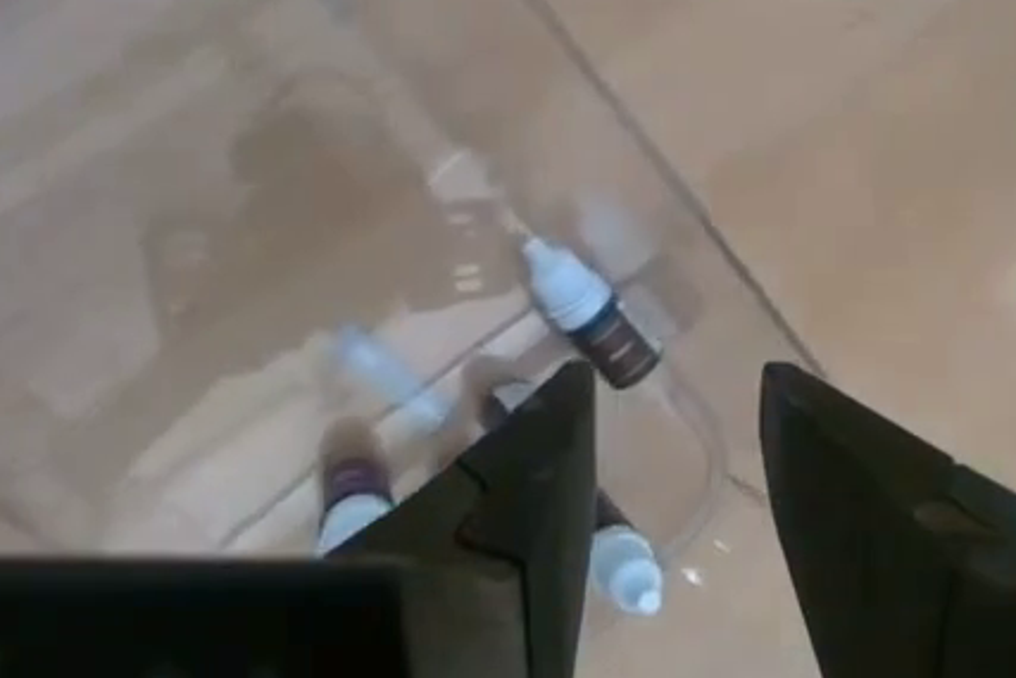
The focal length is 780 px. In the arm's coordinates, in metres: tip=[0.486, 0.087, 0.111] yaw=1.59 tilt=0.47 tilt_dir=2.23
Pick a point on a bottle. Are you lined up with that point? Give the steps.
Bottle: pixel (577, 298)
Where the gripper would land: (477, 308)
Offset right in the image ≈ 0.022 m
Offset up in the image ≈ 0.005 m
Image right, in the arm's axes = (cos(yaw), sin(yaw)) = (cos(1.59), sin(1.59)) = (-0.019, 1.000)
Image up, in the arm's axes = (-sin(yaw), cos(yaw)) = (-1.000, -0.019)
Move = offset right × image right + offset up × image up = 0.022 × (-0.019, 1.000) + 0.005 × (-1.000, -0.019) = (-0.005, 0.022) m
Target = tip + move = (0.486, 0.087) + (-0.005, 0.022) = (0.481, 0.109) m
Distance to move = √((-0.005)² + 0.022²) = 0.023 m
Lined up (within 0.02 m)? 0.023 ≥ 0.02, so no
